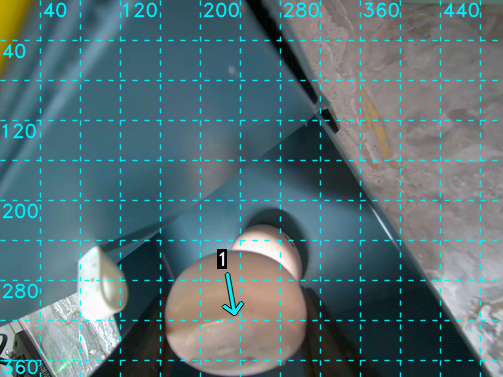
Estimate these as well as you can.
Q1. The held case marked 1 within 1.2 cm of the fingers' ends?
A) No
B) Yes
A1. A

